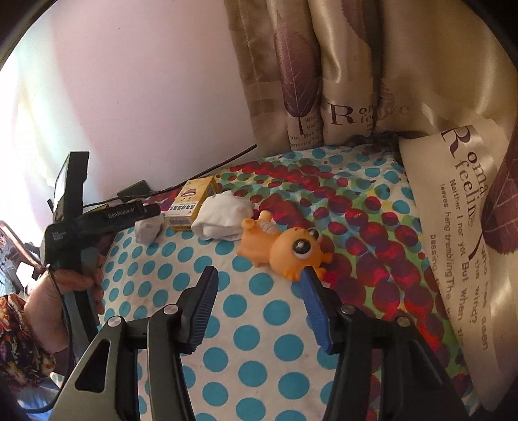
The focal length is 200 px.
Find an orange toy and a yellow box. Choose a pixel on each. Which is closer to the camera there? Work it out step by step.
Orange toy: at (285, 245), depth ≈ 15.5 cm
Yellow box: at (194, 201), depth ≈ 26.1 cm
Compare the depths: 15.5 < 26.1
Closer to the camera: orange toy
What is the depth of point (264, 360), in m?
0.133
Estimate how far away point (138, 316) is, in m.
0.185
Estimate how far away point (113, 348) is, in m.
0.046
